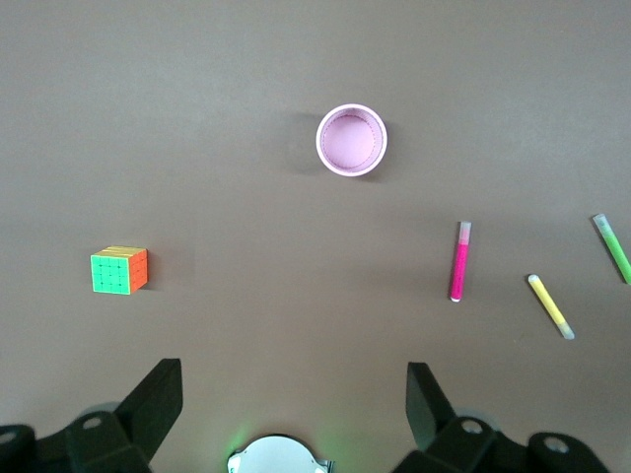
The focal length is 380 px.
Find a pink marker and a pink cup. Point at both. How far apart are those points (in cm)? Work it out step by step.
Pink marker: pixel (465, 226), depth ≈ 59.7 cm
Pink cup: pixel (351, 138), depth ≈ 57.1 cm
Gap across the image ≈ 22.3 cm
Depth gap = 59.7 - 57.1 = 2.6 cm
Straight-line distance = √(gap across the image² + depth gap²) = √(22.3² + 2.6²) = 22.5 cm
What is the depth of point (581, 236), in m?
0.598
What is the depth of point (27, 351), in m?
0.688
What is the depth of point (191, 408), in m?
0.703
